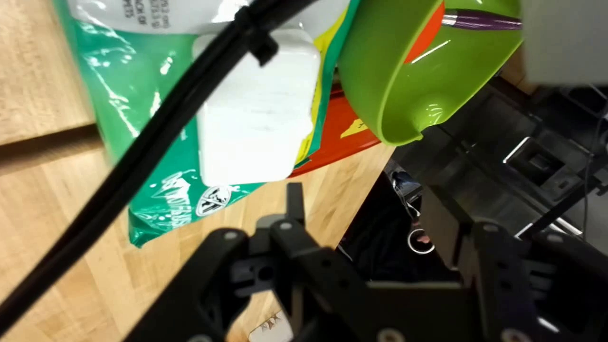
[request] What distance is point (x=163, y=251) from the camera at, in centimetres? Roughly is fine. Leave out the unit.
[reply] 36
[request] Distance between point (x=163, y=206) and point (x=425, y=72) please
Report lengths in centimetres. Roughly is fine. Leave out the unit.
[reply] 26
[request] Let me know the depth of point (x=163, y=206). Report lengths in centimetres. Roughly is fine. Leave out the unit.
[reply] 23
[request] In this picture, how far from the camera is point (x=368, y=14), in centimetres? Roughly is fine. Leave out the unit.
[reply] 21
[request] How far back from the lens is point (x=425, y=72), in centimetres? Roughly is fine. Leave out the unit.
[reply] 33
